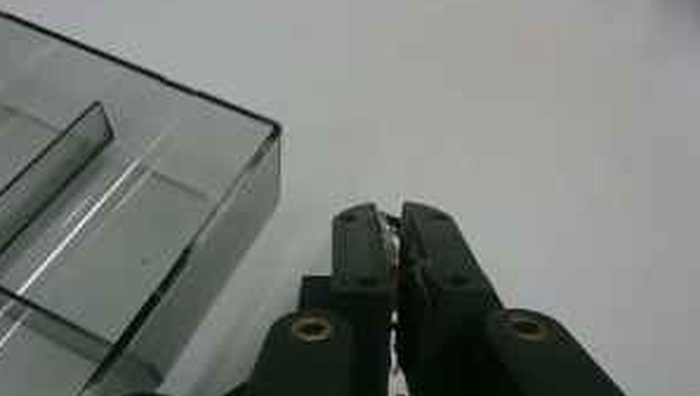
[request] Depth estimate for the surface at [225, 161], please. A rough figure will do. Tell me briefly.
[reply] The estimated depth of the surface at [225, 161] from the camera is 6 in.
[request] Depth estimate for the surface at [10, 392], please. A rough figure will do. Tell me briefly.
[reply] The estimated depth of the surface at [10, 392] from the camera is 5 in.
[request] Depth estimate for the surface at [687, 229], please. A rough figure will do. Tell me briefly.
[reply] The estimated depth of the surface at [687, 229] from the camera is 7 in.
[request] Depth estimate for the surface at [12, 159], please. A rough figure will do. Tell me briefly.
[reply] The estimated depth of the surface at [12, 159] from the camera is 7 in.
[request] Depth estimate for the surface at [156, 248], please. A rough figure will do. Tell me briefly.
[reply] The estimated depth of the surface at [156, 248] from the camera is 6 in.
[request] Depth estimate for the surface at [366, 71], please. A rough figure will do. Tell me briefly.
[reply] The estimated depth of the surface at [366, 71] from the camera is 8 in.
